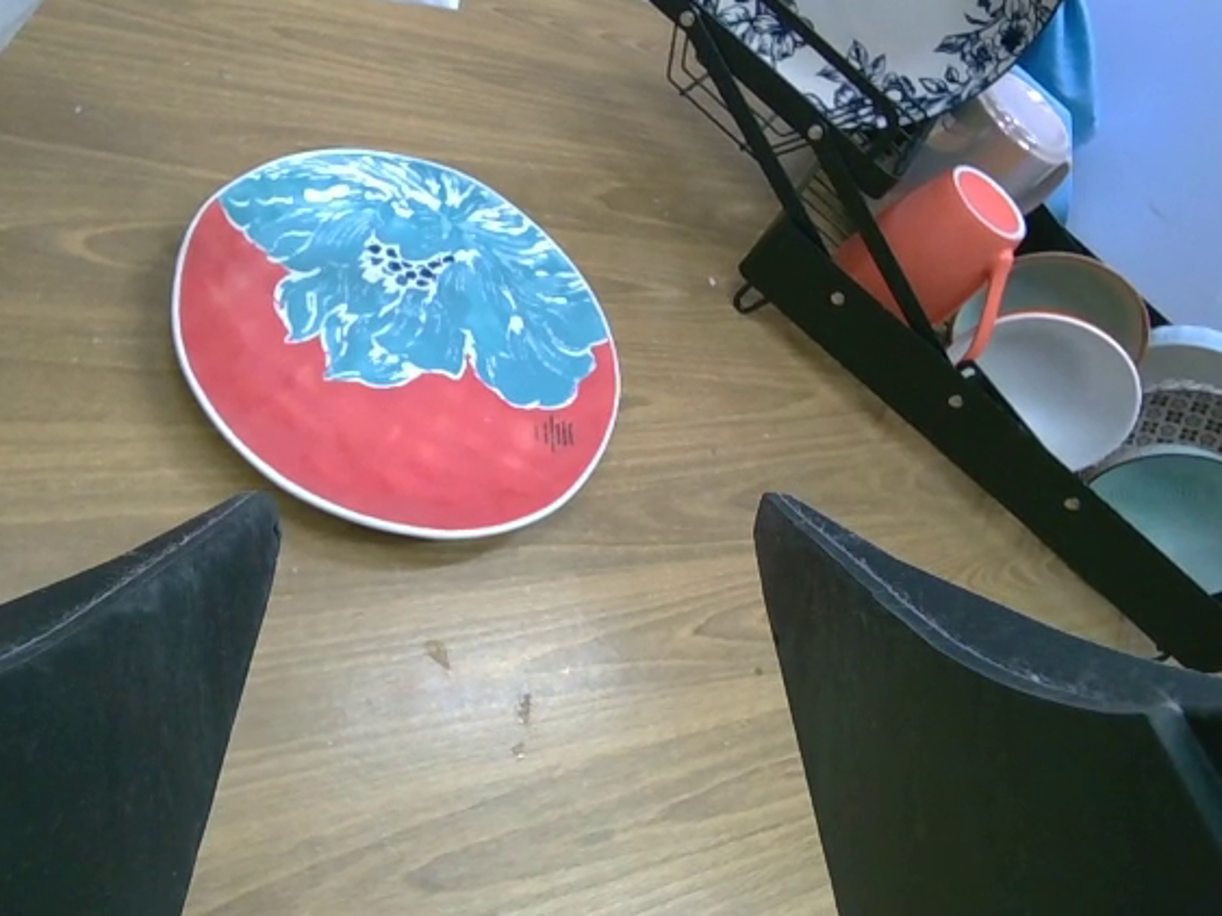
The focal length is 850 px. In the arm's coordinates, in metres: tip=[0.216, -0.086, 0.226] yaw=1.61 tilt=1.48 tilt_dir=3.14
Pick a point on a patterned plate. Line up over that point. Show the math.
Patterned plate: at (387, 339)
Going straight down, the gripper lands at: (284, 752)
Error right in the image ≈ 0.013 m
Error up in the image ≈ 0.185 m
Image right, in the arm's axes = (cos(yaw), sin(yaw)) = (cos(1.61), sin(1.61)) = (-0.039, 0.999)
Image up, in the arm's axes = (-sin(yaw), cos(yaw)) = (-0.999, -0.039)
Move = error right · image right + error up · image up = 0.013 · (-0.039, 0.999) + 0.185 · (-0.999, -0.039) = (-0.185, 0.006) m
New position = tip + move = (0.216, -0.086) + (-0.185, 0.006) = (0.031, -0.080) m
Length of the move = √((-0.185)² + 0.006²) = 0.185 m
Lined up before the move (within 0.02 m)? 0.185 ≥ 0.02, so no
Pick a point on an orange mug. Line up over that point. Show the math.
Orange mug: at (951, 233)
Going straight down, the gripper lands at: (284, 752)
Error right in the image ≈ 0.313 m
Error up in the image ≈ 0.294 m
Image right, in the arm's axes = (cos(yaw), sin(yaw)) = (cos(1.61), sin(1.61)) = (-0.039, 0.999)
Image up, in the arm's axes = (-sin(yaw), cos(yaw)) = (-0.999, -0.039)
Move = error right · image right + error up · image up = 0.313 · (-0.039, 0.999) + 0.294 · (-0.999, -0.039) = (-0.306, 0.301) m
New position = tip + move = (0.216, -0.086) + (-0.306, 0.301) = (-0.090, 0.215) m
Length of the move = √((-0.306)² + 0.301²) = 0.429 m
Lined up before the move (within 0.02 m)? 0.429 ≥ 0.02, so no
